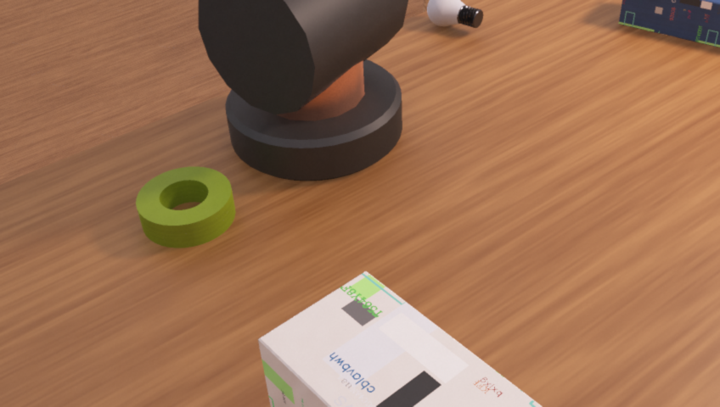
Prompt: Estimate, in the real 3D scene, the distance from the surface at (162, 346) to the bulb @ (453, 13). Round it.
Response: around 41 cm

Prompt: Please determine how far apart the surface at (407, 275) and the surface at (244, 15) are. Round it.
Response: around 19 cm

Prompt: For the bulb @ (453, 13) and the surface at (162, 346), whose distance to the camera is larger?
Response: the bulb @ (453, 13)

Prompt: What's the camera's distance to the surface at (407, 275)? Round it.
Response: around 50 cm

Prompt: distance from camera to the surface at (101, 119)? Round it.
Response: around 207 cm

